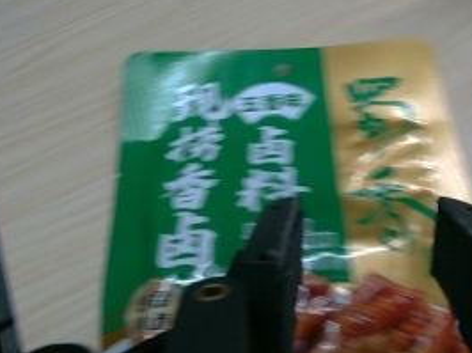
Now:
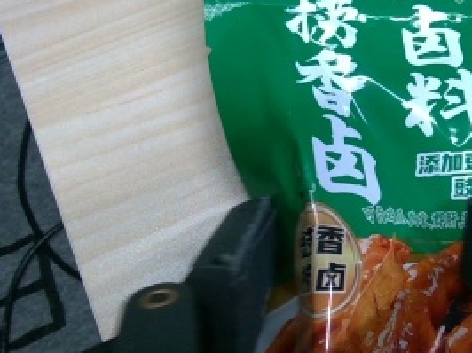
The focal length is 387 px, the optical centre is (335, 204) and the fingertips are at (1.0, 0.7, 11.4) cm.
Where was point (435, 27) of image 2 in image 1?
[274, 139]
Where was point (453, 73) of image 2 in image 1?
[278, 168]
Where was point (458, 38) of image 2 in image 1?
[293, 145]
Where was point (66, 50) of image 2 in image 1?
[27, 168]
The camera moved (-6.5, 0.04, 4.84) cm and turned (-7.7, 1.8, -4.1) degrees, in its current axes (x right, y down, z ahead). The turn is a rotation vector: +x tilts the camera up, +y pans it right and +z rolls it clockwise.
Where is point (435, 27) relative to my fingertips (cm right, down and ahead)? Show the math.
Same point in image 1: (274, 139)
Lens distortion: small
Corrected for the turn = (274, 139) rotated by (7.7, -1.8, 4.1) degrees = (266, 79)
Parallax in x = 266 - 435 = -169 px
Pixels from centre = 266 - 335 = -69 px
Depth = (focal length × move right - pixels from centre × move ahead) / parallax = (387 × (-6.5) - (-69) × 4.84) / (-169) = (-2515.5 - (-333.96)) / (-169) = -2181.54 / (-169) = 12.9 cm
Right of the camera = (x - centre x) × depth / focal length = (435 - 335) × 12.9 / 387 = 3.3 cm
Down from the camera = (y - centre y) × depth / focal length = (27 - 204) × 12.9 / 387 = -5.9 cm
From the fingertips = (right, down, depth) - fingertips = (3.3, -5.9, 12.9) - (1.0, 0.7, 11.4) = (2.3, -6.6, 1.5) cm
Would the fingertips close on that exact spot? no
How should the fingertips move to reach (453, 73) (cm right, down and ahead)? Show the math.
Same point in image 1: (278, 168)
Lens distortion: small
Corrected for the turn = (278, 168) rotated by (7.7, -1.8, 4.1) degrees = (269, 110)
Parallax in x = 269 - 453 = -184 px
Pixels from centre = 269 - 335 = -66 px
Depth = (focal length × move right - pixels from centre × move ahead) / parallax = (387 × (-6.5) - (-66) × 4.84) / (-184) = (-2515.5 - (-319.44)) / (-184) = -2196.06 / (-184) = 11.9 cm
Right of the camera = (x - centre x) × depth / focal length = (453 - 335) × 11.9 / 387 = 3.6 cm
Down from the camera = (y - centre y) × depth / focal length = (73 - 204) × 11.9 / 387 = -4.0 cm
From the fingertips = (right, down, depth) - fingertips = (3.6, -4.0, 11.9) - (1.0, 0.7, 11.4) = (2.6, -4.7, 0.5) cm
Would the fingertips close on that exact spot? no
